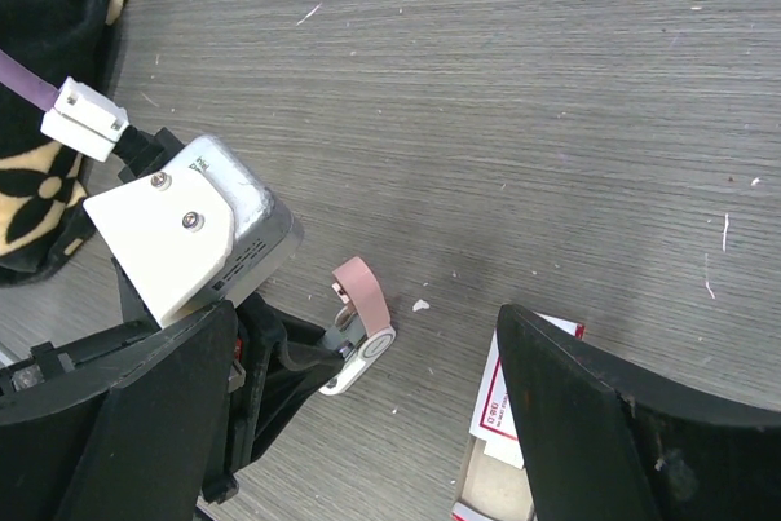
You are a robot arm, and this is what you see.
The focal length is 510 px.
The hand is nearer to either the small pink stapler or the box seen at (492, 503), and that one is the small pink stapler.
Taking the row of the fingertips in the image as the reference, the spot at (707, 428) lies below it.
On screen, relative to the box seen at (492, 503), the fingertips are higher.
